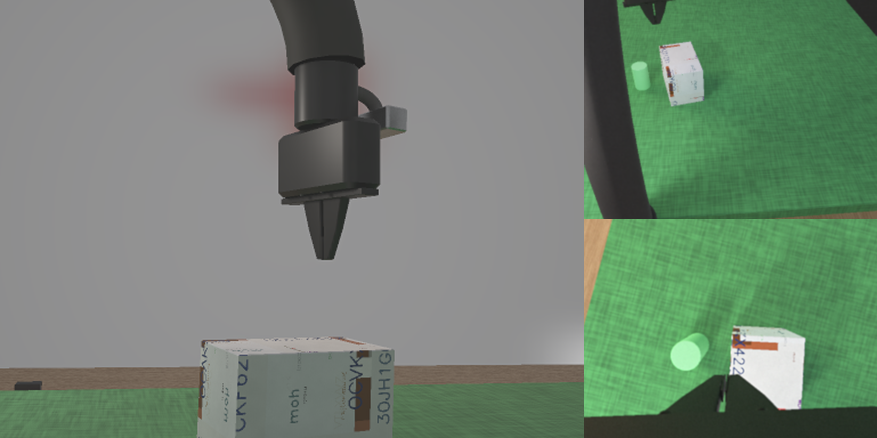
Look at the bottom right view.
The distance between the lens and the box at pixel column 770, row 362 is 19.9 cm.
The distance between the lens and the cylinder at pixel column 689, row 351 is 23.2 cm.
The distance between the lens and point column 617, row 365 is 30.7 cm.
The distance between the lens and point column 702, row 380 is 30.5 cm.
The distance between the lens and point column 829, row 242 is 26.6 cm.
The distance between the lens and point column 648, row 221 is 27.4 cm.
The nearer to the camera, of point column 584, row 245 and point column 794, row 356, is point column 794, row 356.
